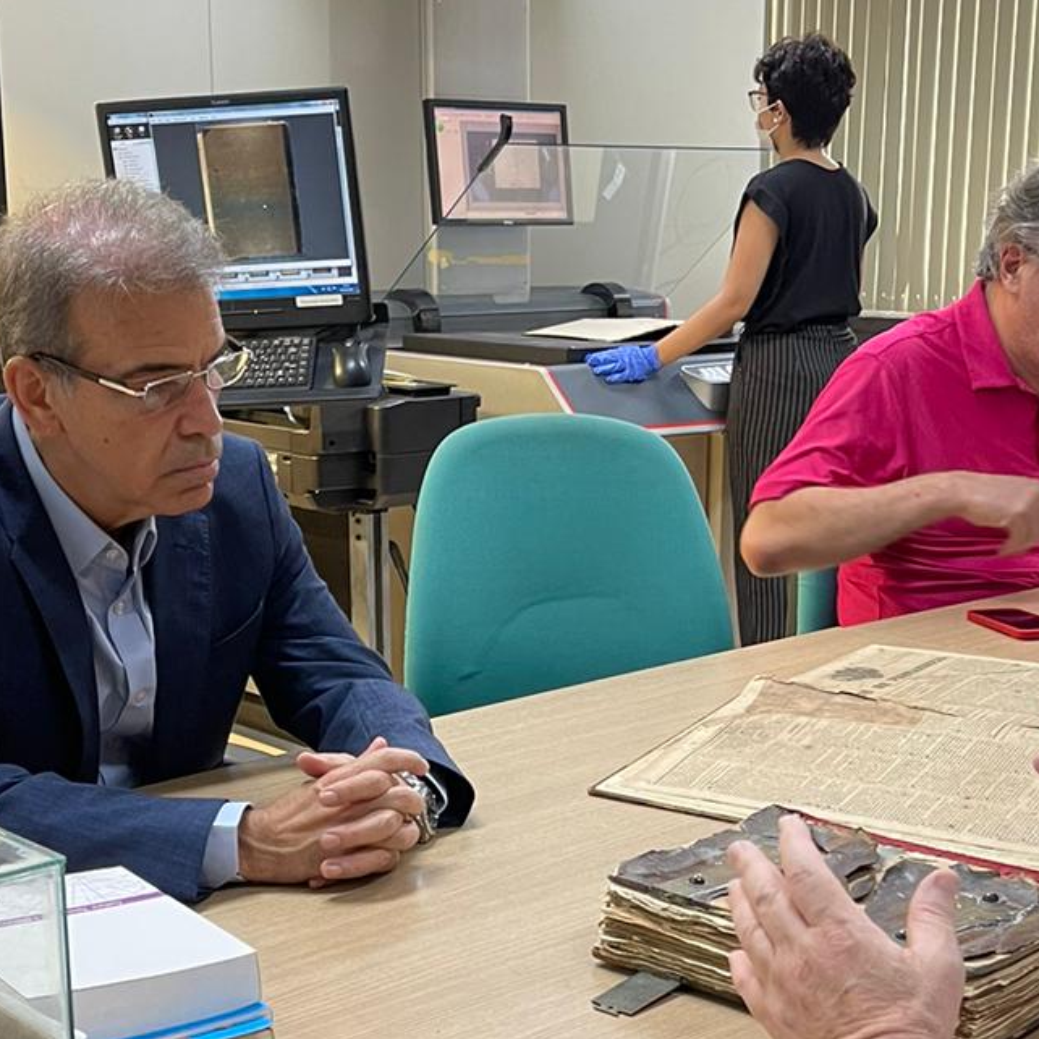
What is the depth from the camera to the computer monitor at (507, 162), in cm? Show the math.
Edge pixels: (427, 162), (569, 162)
Physical span parallel to the image plane ≈ 32.3 cm
Apparent span = 569 - 427 = 142 px
Focal length ≈ 1950 px
Depth = focal length × physical span / apparent span = 1950 × 32.3 / 142 = 443.6 cm
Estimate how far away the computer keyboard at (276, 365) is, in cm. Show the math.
Edge pixels: (243, 362), (317, 362)
Physical span parallel to the image plane ≈ 13.9 cm
Apparent span = 317 - 243 = 74 px
Depth = focal length × physical span / apparent span = 1950 × 13.9 / 74 = 366.3 cm
